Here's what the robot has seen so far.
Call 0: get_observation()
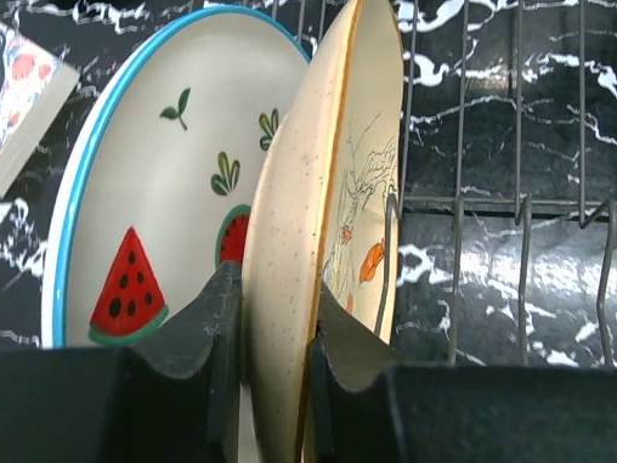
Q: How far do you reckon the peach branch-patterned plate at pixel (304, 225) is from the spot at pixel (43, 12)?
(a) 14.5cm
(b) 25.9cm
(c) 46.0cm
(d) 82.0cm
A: (c) 46.0cm
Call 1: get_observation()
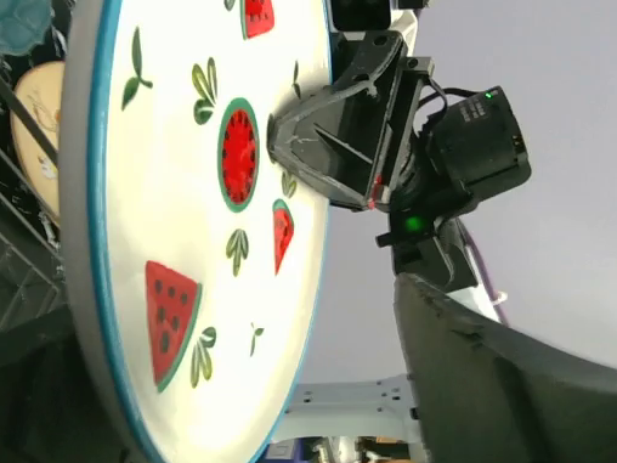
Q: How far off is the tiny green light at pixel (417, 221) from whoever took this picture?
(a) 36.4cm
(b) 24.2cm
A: (a) 36.4cm
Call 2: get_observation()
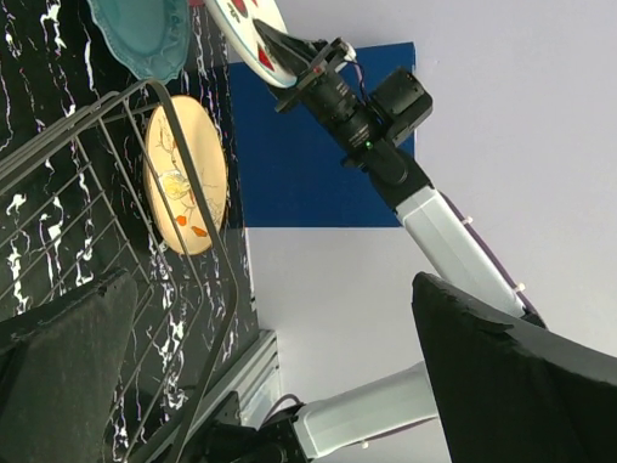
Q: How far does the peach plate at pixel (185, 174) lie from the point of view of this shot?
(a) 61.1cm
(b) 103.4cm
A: (a) 61.1cm
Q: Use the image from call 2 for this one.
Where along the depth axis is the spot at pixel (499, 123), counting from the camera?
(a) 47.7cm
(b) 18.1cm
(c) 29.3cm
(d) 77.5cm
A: (d) 77.5cm
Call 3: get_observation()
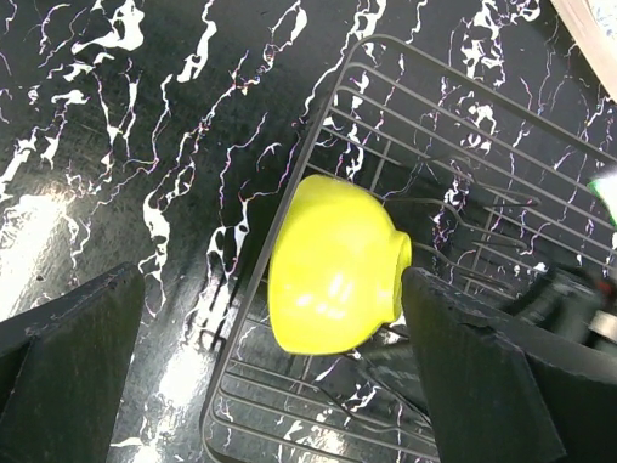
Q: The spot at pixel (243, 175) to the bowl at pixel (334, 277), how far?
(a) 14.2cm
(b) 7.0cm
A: (a) 14.2cm
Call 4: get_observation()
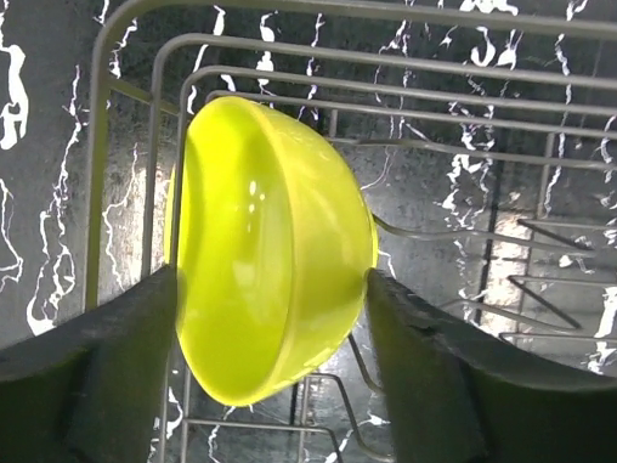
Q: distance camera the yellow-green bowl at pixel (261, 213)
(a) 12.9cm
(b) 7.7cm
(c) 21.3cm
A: (c) 21.3cm
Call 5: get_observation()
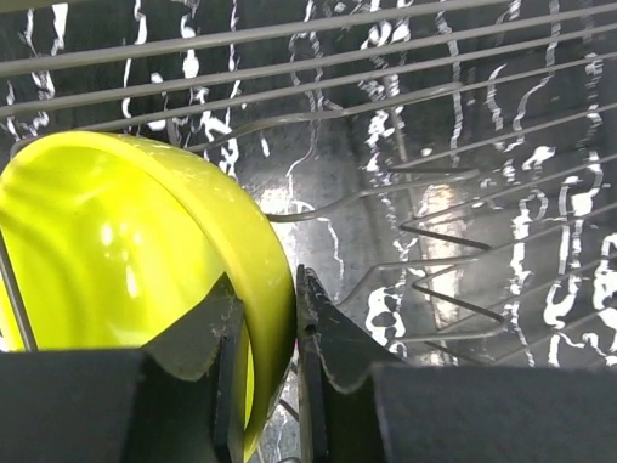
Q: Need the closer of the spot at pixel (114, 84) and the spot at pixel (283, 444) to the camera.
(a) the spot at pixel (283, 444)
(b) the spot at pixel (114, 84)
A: (b) the spot at pixel (114, 84)
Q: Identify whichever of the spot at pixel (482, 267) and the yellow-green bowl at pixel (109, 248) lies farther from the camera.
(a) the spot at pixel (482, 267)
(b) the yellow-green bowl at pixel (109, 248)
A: (a) the spot at pixel (482, 267)
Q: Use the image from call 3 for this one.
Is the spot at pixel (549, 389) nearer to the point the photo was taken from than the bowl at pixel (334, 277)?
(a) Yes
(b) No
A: (a) Yes
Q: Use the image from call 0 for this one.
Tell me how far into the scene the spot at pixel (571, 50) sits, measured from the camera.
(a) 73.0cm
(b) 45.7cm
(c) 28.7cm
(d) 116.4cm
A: (c) 28.7cm
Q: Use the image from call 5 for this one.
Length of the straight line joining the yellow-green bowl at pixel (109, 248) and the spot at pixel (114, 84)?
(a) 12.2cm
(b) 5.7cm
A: (a) 12.2cm
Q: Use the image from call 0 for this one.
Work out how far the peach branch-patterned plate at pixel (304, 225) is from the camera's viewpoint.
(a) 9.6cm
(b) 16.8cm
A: (a) 9.6cm
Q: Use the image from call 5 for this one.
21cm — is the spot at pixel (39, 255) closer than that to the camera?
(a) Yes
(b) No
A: (a) Yes
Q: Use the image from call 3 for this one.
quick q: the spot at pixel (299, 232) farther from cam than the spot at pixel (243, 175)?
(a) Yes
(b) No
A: (b) No
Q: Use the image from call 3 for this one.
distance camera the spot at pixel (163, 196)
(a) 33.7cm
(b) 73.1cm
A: (a) 33.7cm
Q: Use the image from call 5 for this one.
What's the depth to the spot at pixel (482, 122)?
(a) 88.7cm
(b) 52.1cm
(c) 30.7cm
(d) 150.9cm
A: (c) 30.7cm
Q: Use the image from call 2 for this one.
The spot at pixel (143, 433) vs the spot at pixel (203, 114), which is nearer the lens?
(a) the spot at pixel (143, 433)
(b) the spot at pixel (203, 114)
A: (a) the spot at pixel (143, 433)
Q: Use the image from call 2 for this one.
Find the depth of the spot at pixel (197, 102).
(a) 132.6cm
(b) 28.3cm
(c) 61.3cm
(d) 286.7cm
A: (c) 61.3cm
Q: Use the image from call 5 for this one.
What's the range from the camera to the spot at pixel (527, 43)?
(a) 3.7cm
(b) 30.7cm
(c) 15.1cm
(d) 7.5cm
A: (b) 30.7cm
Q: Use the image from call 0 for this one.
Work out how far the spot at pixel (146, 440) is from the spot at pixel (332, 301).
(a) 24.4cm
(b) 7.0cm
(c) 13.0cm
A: (b) 7.0cm
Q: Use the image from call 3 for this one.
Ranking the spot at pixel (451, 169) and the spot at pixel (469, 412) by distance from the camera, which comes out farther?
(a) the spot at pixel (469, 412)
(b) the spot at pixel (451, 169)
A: (b) the spot at pixel (451, 169)
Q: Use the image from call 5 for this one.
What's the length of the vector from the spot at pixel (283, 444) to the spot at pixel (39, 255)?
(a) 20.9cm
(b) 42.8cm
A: (a) 20.9cm
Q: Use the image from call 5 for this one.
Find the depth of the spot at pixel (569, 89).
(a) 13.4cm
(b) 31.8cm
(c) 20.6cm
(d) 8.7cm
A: (b) 31.8cm
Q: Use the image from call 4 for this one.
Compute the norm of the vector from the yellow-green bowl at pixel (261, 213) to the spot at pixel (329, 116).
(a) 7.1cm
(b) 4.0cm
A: (a) 7.1cm
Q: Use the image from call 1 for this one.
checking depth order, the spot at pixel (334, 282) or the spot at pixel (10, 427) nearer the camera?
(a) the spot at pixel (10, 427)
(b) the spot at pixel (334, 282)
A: (a) the spot at pixel (10, 427)
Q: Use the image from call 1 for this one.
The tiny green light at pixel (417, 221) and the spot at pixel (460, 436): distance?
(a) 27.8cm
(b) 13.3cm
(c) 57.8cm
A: (a) 27.8cm
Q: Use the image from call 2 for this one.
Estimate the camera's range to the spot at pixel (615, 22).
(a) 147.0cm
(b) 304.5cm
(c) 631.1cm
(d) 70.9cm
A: (d) 70.9cm
